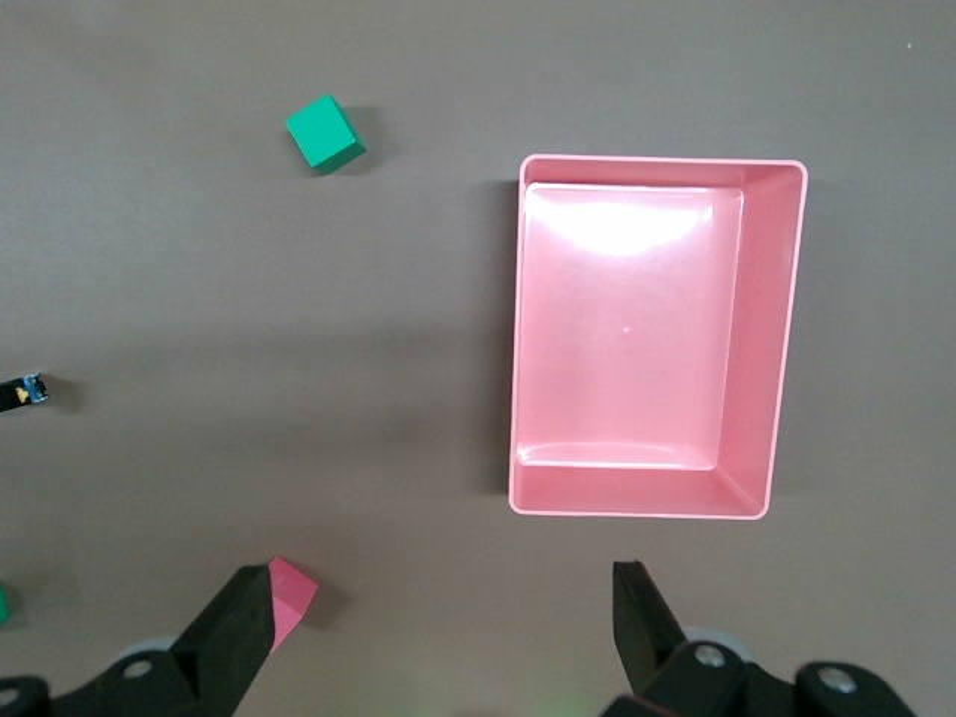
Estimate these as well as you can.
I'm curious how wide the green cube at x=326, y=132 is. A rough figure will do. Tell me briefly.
About 53 millimetres, judging by the image.
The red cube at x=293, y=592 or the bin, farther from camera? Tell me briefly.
the red cube
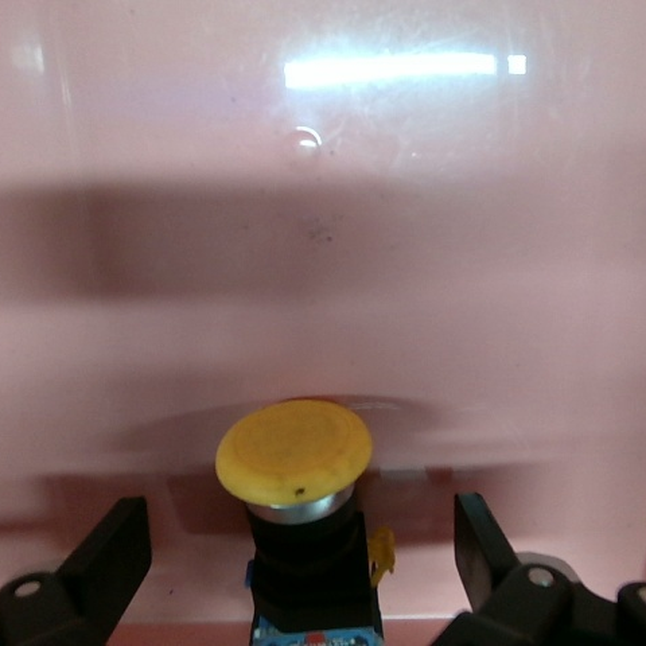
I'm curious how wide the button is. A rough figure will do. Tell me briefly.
About 39 millimetres, judging by the image.
